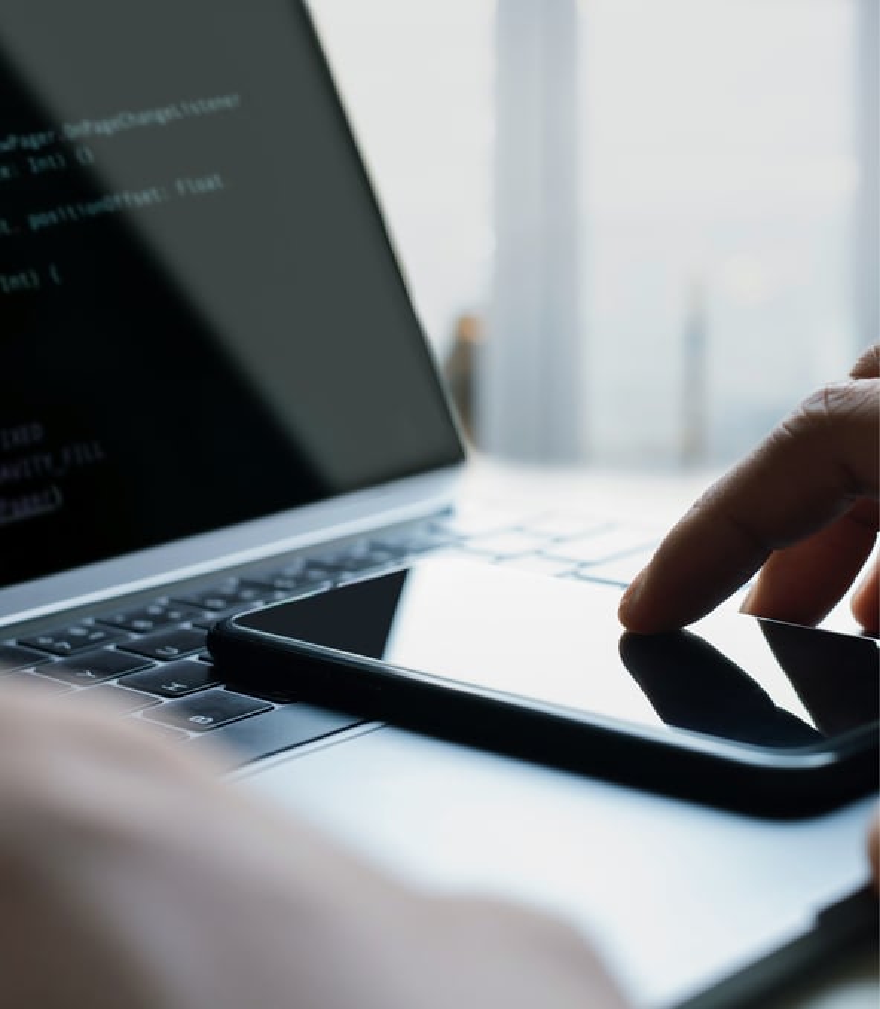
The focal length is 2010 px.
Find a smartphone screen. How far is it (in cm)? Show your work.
Pixel: (592, 653)
Opposite edges: (240, 617), (877, 697)
Apparent span = sqrt((877 - 240)**2 + (697 - 617)**2) = 642 px
Physical span ~ 11.5 cm
Distance = focal length * physical span / apparent span = 2010 * 11.5 / 642 = 36.0 cm
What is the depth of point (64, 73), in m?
0.474
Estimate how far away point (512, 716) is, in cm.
32.9
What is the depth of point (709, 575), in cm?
39.0
